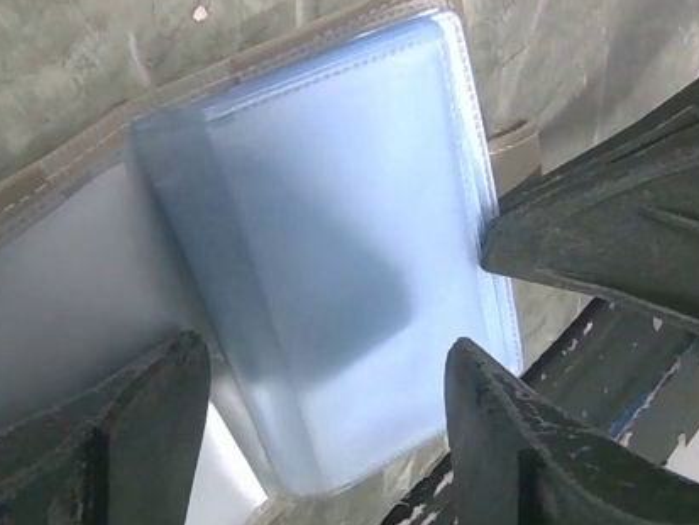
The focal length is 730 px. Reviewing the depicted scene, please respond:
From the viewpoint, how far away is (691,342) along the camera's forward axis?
1.082 feet

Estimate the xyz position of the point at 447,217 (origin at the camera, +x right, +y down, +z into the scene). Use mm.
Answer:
(22, -10, 161)

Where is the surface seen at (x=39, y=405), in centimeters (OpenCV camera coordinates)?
(-5.7, 2.6, 13.4)

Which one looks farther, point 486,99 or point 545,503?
point 486,99

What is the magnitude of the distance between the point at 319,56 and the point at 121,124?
1.53 inches

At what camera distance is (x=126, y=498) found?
0.098m

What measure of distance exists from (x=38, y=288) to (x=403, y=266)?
7.4 centimetres

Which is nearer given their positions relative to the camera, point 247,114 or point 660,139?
point 247,114

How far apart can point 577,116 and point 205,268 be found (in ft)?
0.472

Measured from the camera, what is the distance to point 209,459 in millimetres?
159

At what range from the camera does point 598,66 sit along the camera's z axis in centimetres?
23.5

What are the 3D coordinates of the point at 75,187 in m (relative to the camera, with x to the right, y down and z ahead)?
(-0.049, -0.013, 0.130)

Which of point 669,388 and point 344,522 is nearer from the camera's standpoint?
point 344,522

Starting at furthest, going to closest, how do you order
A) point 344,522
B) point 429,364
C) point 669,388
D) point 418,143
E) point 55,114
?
point 669,388 → point 344,522 → point 429,364 → point 418,143 → point 55,114

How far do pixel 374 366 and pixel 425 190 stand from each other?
4.1 centimetres

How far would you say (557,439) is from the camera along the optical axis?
9.1 centimetres

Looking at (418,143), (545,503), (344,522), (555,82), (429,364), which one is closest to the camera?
(545,503)

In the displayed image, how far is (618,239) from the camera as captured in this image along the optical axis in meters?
0.162

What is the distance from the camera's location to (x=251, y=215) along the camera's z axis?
0.139 meters

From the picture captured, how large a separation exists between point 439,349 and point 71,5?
4.15 inches

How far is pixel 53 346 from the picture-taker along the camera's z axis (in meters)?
0.133

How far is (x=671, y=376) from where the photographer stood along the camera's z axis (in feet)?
1.048
